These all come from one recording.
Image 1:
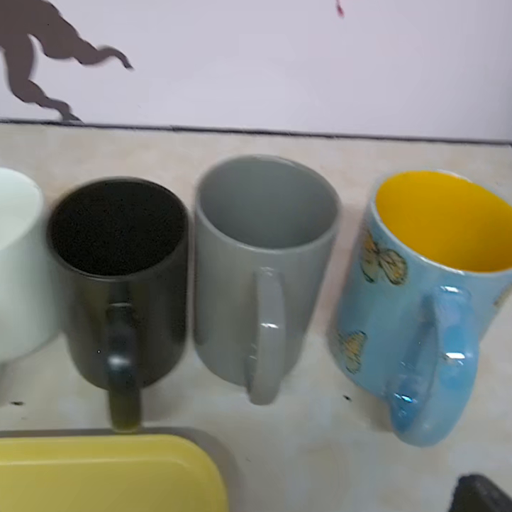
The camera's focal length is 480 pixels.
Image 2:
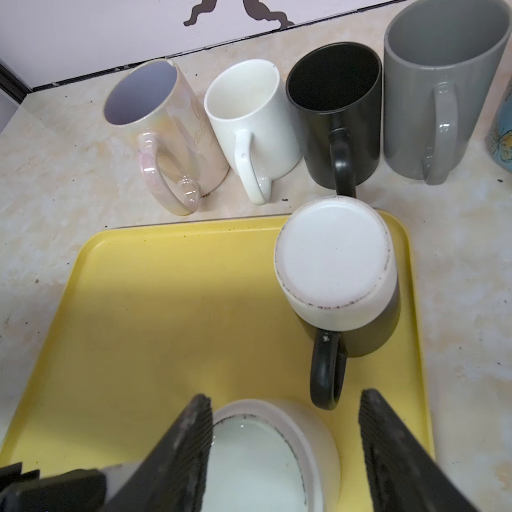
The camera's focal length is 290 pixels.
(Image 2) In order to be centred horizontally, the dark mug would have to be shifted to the left.
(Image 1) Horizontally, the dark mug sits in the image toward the left.
